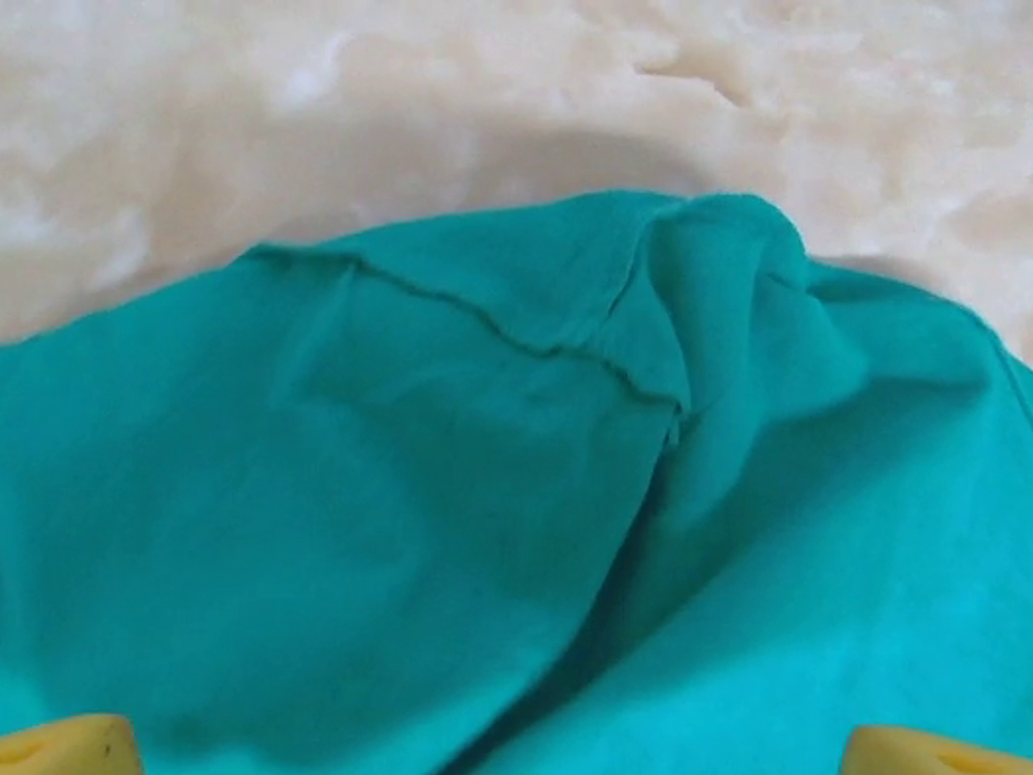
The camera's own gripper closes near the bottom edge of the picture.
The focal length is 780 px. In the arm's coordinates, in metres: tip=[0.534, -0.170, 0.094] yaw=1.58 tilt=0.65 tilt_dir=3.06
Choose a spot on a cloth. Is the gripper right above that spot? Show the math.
Cloth: at (457, 591)
Spot straight below the gripper: (469, 715)
Error right in the image ≈ -0.002 m
Error up in the image ≈ 0.024 m
Image right, in the arm's axes = (cos(yaw), sin(yaw)) = (cos(1.58), sin(1.58)) = (-0.009, 1.000)
Image up, in the arm's axes = (-sin(yaw), cos(yaw)) = (-1.000, -0.009)
Move = error right · image right + error up · image up = -0.002 · (-0.009, 1.000) + 0.024 · (-1.000, -0.009) = (-0.024, -0.002) m
New position = tip + move = (0.534, -0.170) + (-0.024, -0.002) = (0.510, -0.172) m
Distance to move = √((-0.024)² + (-0.002)²) = 0.024 m
Lined up (within 0.02 m)? 0.024 ≥ 0.02, so no
